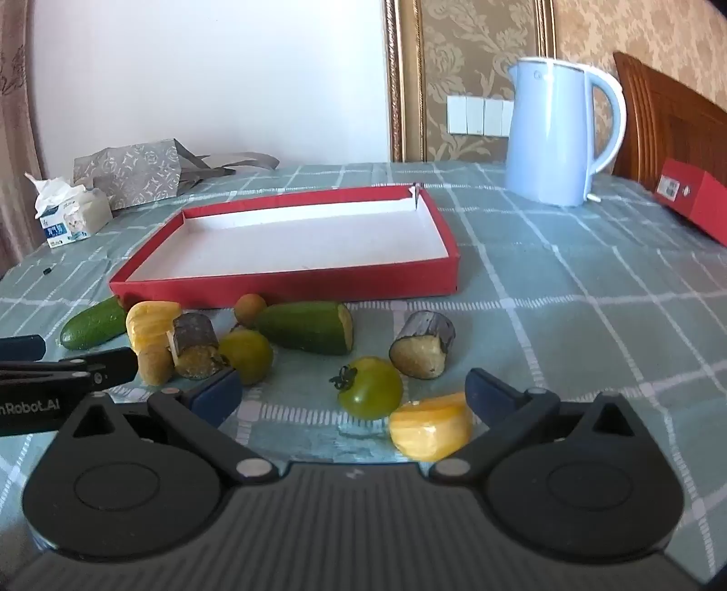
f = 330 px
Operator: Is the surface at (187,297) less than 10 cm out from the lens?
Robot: No
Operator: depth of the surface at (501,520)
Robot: 4.0 cm
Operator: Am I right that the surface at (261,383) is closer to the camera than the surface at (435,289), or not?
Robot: Yes
